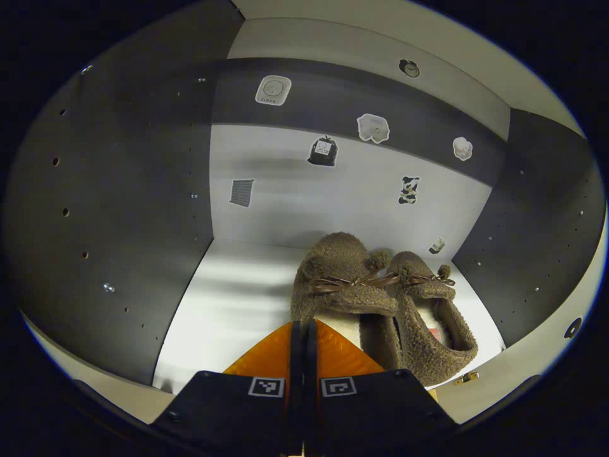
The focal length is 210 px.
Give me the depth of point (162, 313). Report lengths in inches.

Maybe 5.9 inches.

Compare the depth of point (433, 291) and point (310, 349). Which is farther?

point (433, 291)

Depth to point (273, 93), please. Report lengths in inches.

Somewhere near 7.3 inches.

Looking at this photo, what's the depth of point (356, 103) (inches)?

I'd say 7.7 inches.

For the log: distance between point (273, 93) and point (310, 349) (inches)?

Close to 10.7 inches.

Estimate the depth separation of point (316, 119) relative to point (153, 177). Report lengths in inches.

About 3.3 inches further away.

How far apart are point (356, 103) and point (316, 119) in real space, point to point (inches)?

Approximately 2.2 inches.

